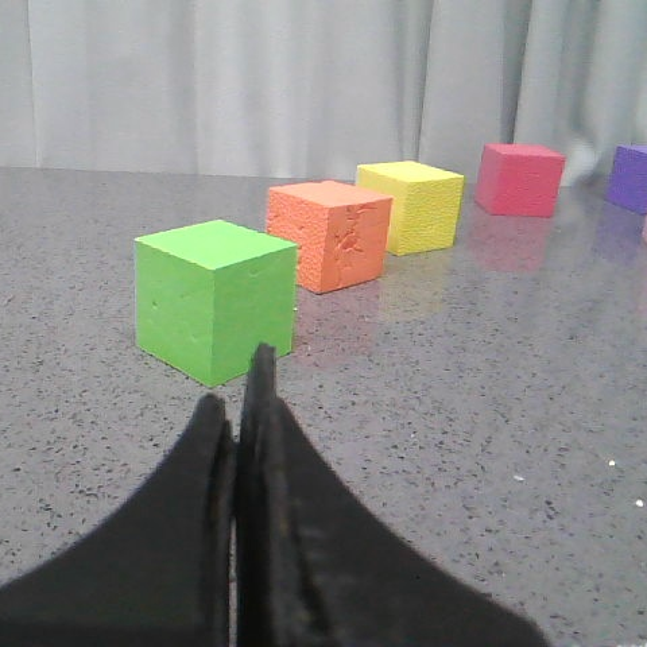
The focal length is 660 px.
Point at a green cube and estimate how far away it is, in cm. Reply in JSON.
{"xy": [216, 282], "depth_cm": 30.1}
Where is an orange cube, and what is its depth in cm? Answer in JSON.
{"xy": [336, 221], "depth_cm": 42.4}
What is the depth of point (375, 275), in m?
0.467
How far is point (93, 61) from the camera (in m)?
0.725
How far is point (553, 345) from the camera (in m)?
0.380
